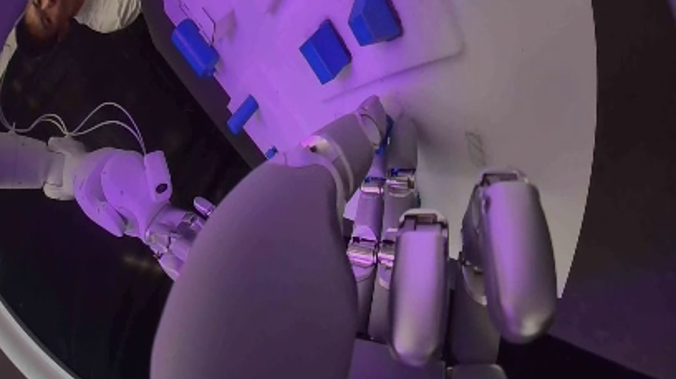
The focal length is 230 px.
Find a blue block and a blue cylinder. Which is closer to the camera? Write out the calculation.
Blue block: pixel (325, 52), depth ≈ 10.6 cm
Blue cylinder: pixel (237, 121), depth ≈ 22.8 cm
Comparison: 10.6 < 22.8
Answer: blue block
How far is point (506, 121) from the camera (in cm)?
8.4
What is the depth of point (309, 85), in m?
0.17
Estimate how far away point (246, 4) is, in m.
0.14
